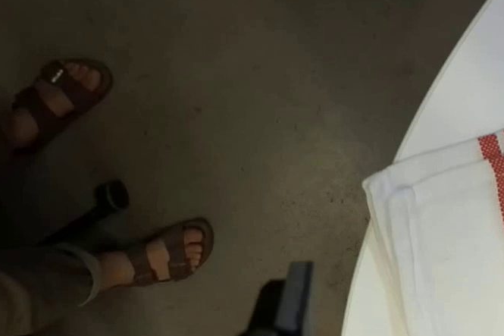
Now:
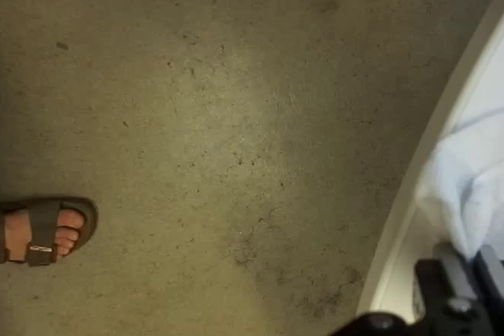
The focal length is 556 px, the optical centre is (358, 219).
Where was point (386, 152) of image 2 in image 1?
hidden
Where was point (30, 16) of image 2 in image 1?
[177, 88]
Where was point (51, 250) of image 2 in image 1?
[185, 264]
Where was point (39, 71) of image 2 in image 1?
[182, 129]
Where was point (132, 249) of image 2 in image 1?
[244, 271]
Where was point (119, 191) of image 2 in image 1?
[236, 223]
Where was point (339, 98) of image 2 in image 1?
hidden
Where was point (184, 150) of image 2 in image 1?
[287, 190]
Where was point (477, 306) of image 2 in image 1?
on the gripper
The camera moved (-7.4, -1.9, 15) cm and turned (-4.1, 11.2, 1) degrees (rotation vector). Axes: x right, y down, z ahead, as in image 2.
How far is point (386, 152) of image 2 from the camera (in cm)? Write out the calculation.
Same point in image 1: hidden, so can't triangulate
Estimated depth ≈ 93.4 cm
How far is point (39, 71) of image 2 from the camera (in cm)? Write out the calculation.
Same point in image 1: (182, 129)
Lens distortion: small
Without the rotation = (182, 129) rotated by (4.1, -11.2, -1) degrees = (47, 82)
Shift in y = 82 - 71 = 11 px
Pixels from centre = 82 - 219 = -137 px
Depth = (focal length × move down - pixels from centre × move ahead) / shift = (556 × (-1.9) - (-137) × 15) / 11 = (-1056.4 - (-2055)) / 11 = 998.6 / 11 = 90.8 cm
